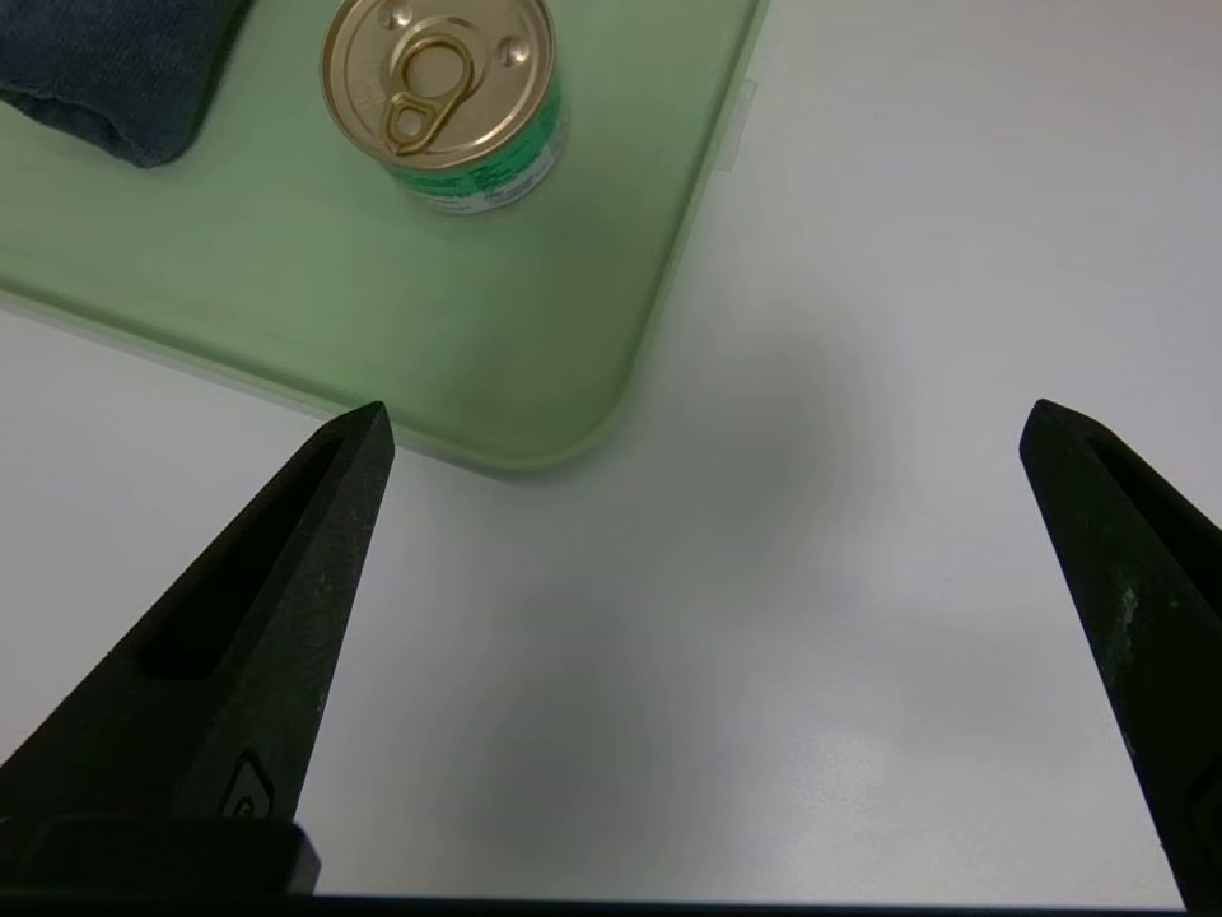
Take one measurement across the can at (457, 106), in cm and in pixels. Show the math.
Actual size ~ 6.4 cm
Endpoints: (329, 106), (563, 106)
Size in the image = 563 - 329 = 234 px
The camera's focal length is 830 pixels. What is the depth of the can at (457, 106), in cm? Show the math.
Distance from the camera = focal length * actual size / size in the image = 830 * 6.4 / 234 = 22.7 cm
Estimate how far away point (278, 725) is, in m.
0.081
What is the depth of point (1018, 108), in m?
0.248
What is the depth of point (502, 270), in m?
0.254
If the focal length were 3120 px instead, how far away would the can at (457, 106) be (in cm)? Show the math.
Distance from the camera = focal length * actual size / size in the image = 3120 * 6.4 / 234 = 85.3 cm
